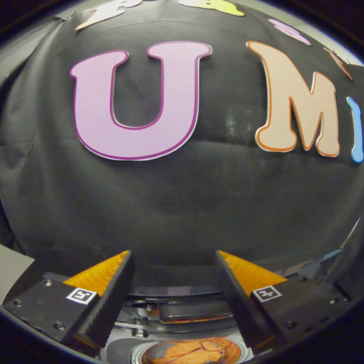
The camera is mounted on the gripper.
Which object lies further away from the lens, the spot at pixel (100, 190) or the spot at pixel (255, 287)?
The spot at pixel (100, 190)
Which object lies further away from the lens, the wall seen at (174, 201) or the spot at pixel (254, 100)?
The wall seen at (174, 201)
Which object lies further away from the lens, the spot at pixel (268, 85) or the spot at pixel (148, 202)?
The spot at pixel (148, 202)
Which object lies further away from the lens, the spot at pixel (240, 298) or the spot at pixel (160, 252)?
The spot at pixel (160, 252)
